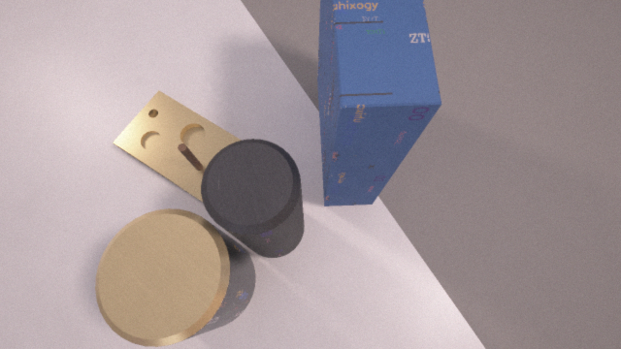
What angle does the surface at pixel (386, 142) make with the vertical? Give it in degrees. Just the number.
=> 0
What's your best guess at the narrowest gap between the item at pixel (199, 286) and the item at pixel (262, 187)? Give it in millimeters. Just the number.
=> 3
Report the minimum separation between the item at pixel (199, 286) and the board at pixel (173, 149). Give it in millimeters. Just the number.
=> 25
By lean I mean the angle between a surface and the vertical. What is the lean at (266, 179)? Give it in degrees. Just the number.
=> 90
